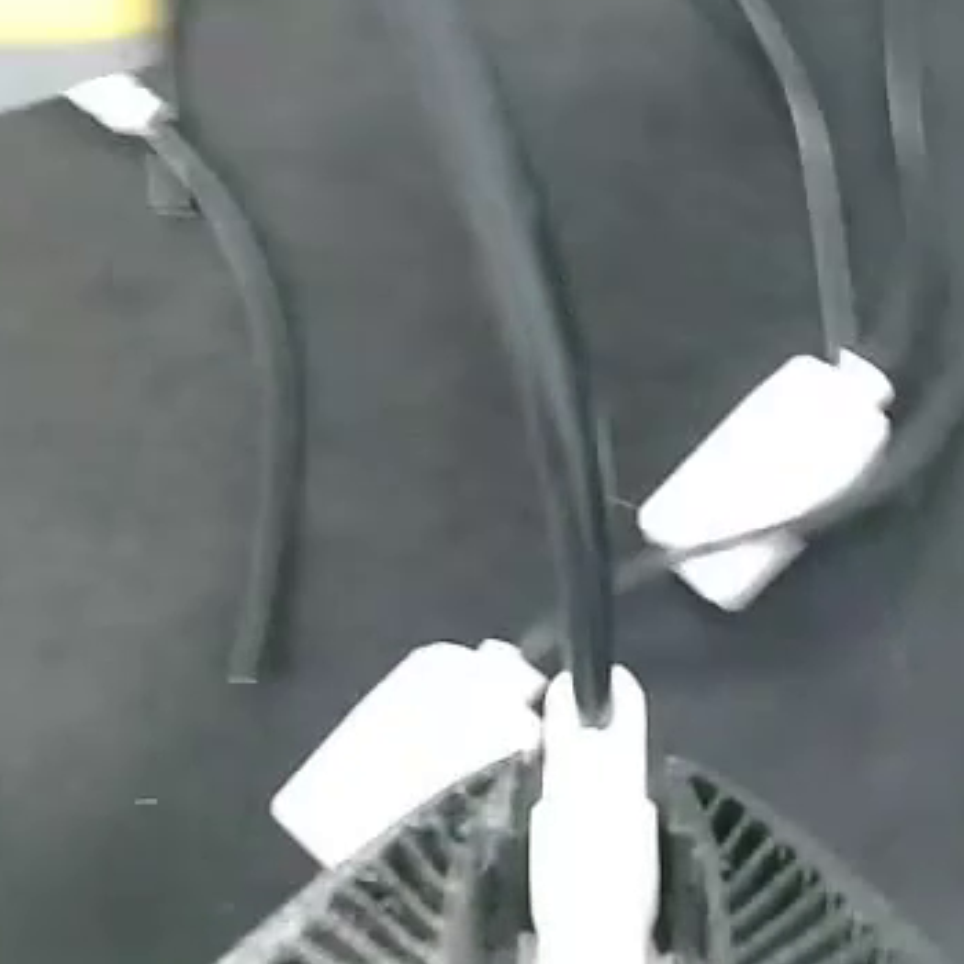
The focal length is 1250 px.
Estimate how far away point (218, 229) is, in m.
0.277
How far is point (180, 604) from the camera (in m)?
0.273
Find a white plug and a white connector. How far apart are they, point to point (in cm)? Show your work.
White plug: at (590, 940), depth ≈ 11.8 cm
White connector: at (769, 464), depth ≈ 24.8 cm
Difference across the image ≈ 6.7 cm
Depth difference = 24.8 − 11.8 = 13.0 cm
Straight-line distance = √(difference across the image² + depth difference²) = √(6.7² + 13.0²) = 14.6 cm
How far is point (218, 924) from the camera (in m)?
0.269
